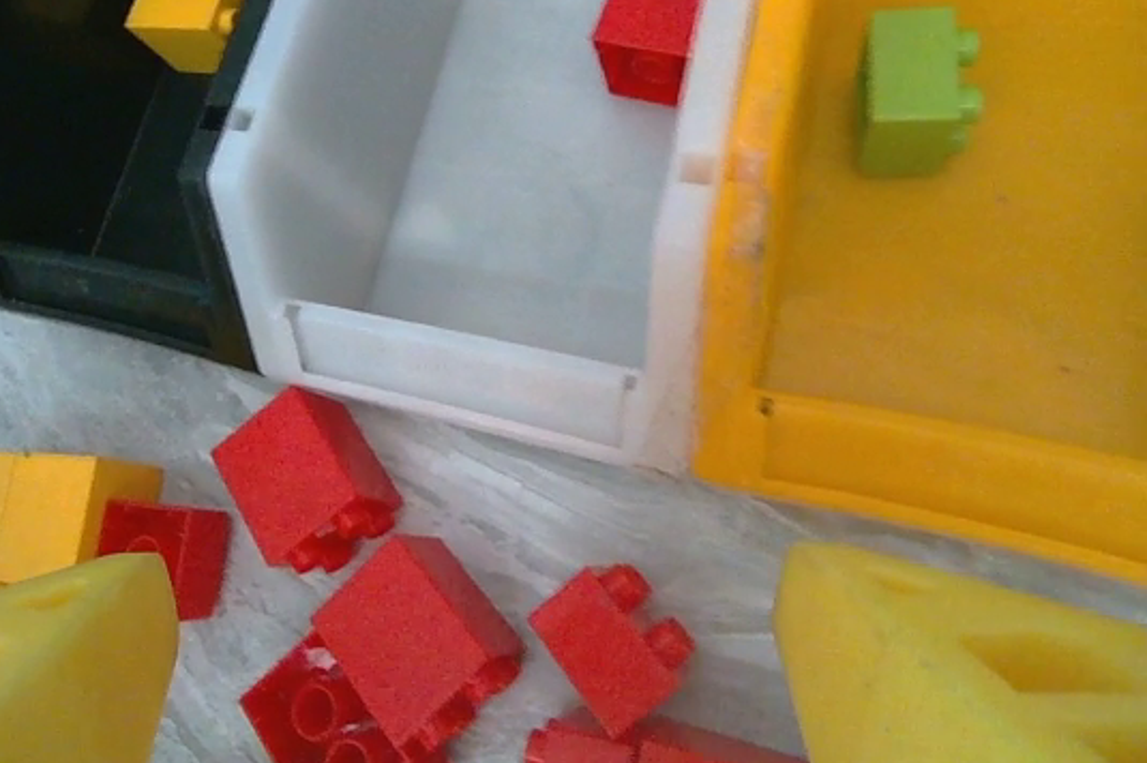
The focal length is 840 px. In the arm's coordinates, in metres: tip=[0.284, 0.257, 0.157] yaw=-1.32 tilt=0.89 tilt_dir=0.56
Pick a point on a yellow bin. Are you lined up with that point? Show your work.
Yellow bin: at (935, 444)
Where the gripper would land if it went straight down: (668, 603)
Offset right in the picture ≈ 0.063 m
Offset up in the picture ≈ 0.027 m
Picture right, in the arm's axes = (cos(yaw), sin(yaw)) = (cos(-1.32), sin(-1.32)) = (0.248, -0.969)
Picture up, in the arm's axes = (-sin(yaw), cos(yaw)) = (0.969, 0.248)
Move = offset right * picture right + offset up * picture up = 0.063 * (0.248, -0.969) + 0.027 * (0.969, 0.248) = (0.042, -0.054) m
Goal = tip + move = (0.284, 0.257) + (0.042, -0.054) = (0.326, 0.203) m
Length of the move = sqrt(0.042^2 + (-0.054)^2) = 0.068 m
Lined up (within 0.02 m)? 0.068 >= 0.02, so no
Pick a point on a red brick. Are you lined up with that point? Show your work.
Red brick: at (652, 11)
Where the gripper would land if it went straight down: (668, 603)
Offset right in the picture ≈ 0.018 m
Offset up in the picture ≈ 0.152 m
Picture right, in the arm's axes = (cos(yaw), sin(yaw)) = (cos(-1.32), sin(-1.32)) = (0.248, -0.969)
Picture up, in the arm's axes = (-sin(yaw), cos(yaw)) = (0.969, 0.248)
Move = offset right * picture right + offset up * picture up = 0.018 * (0.248, -0.969) + 0.152 * (0.969, 0.248) = (0.152, 0.020) m
Goal = tip + move = (0.284, 0.257) + (0.152, 0.020) = (0.436, 0.277) m
Length of the move = sqrt(0.152^2 + 0.020^2) = 0.153 m
Lined up (within 0.02 m)? 0.153 >= 0.02, so no
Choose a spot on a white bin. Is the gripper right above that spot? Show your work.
White bin: at (419, 348)
Where the gripper would land if it went straight down: (668, 603)
Offset right in the picture ≈ -0.048 m
Offset up in the picture ≈ 0.061 m
Picture right, in the arm's axes = (cos(yaw), sin(yaw)) = (cos(-1.32), sin(-1.32)) = (0.248, -0.969)
Picture up, in the arm's axes = (-sin(yaw), cos(yaw)) = (0.969, 0.248)
Move = offset right * picture right + offset up * picture up = -0.048 * (0.248, -0.969) + 0.061 * (0.969, 0.248) = (0.047, 0.062) m
Goal = tip + move = (0.284, 0.257) + (0.047, 0.062) = (0.331, 0.319) m
Length of the move = sqrt(0.047^2 + 0.062^2) = 0.078 m
Lined up (within 0.02 m)? 0.078 >= 0.02, so no
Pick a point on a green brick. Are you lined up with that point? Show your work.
Green brick: at (914, 86)
Where the gripper would land if it went straight down: (668, 603)
Offset right in the picture ≈ 0.076 m
Offset up in the picture ≈ 0.113 m
Picture right, in the arm's axes = (cos(yaw), sin(yaw)) = (cos(-1.32), sin(-1.32)) = (0.248, -0.969)
Picture up, in the arm's axes = (-sin(yaw), cos(yaw)) = (0.969, 0.248)
Move = offset right * picture right + offset up * picture up = 0.076 * (0.248, -0.969) + 0.113 * (0.969, 0.248) = (0.128, -0.046) m
Goal = tip + move = (0.284, 0.257) + (0.128, -0.046) = (0.412, 0.211) m
Length of the move = sqrt(0.128^2 + (-0.046)^2) = 0.136 m
Lined up (within 0.02 m)? 0.136 >= 0.02, so no
